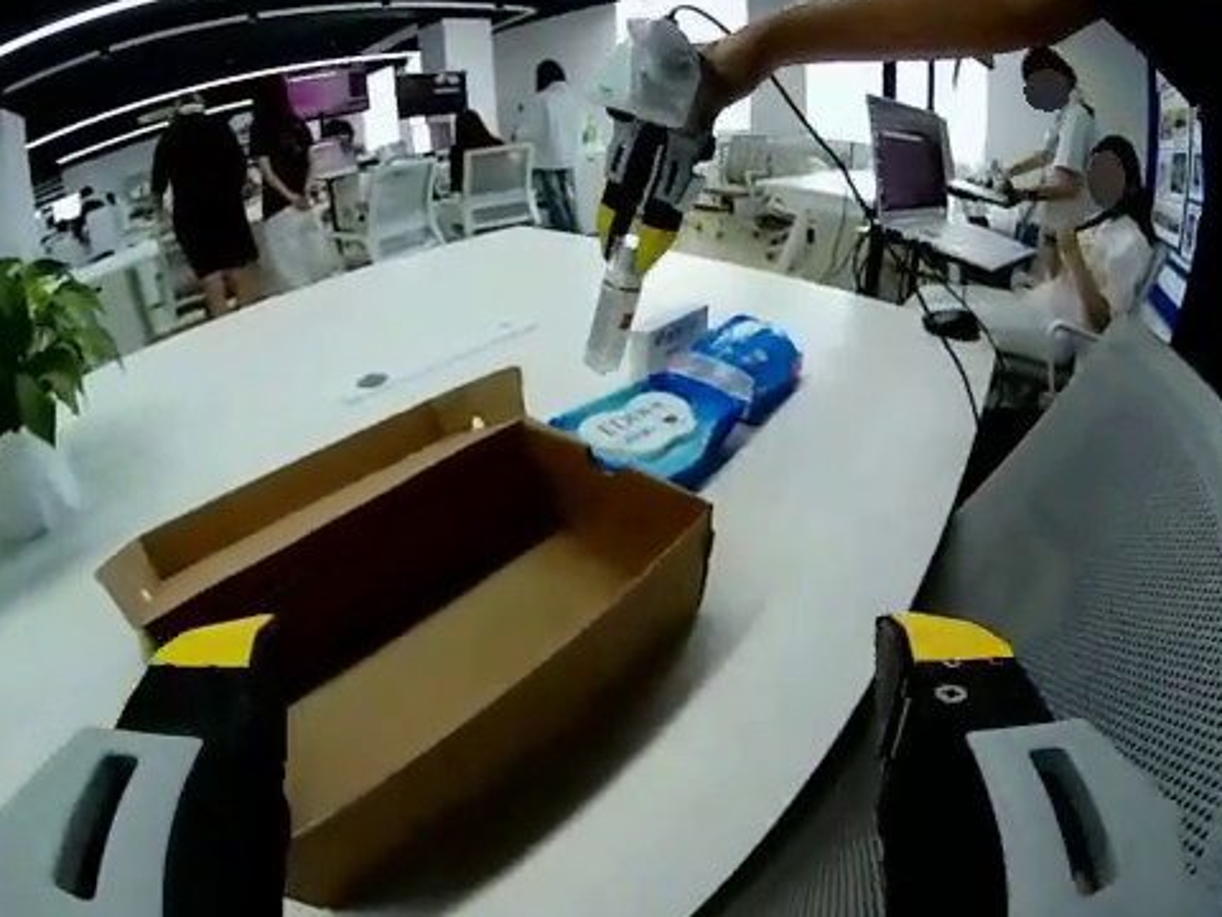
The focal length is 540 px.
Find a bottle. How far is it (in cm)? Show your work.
Location: (619, 291)
Edges: (600, 370), (631, 246)
Size in the image = sqrt((631 - 600)^2 + (370 - 246)^2) = 128 px
Actual size ≈ 11.2 cm
Depth = focal length * actual size / size in the image = 540 * 11.2 / 128 = 47.2 cm
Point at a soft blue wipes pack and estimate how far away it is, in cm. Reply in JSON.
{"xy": [670, 424], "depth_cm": 45.7}
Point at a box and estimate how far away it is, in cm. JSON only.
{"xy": [459, 576], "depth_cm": 35.0}
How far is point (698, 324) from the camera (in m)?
0.62
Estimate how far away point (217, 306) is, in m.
2.31
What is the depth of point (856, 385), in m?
0.56
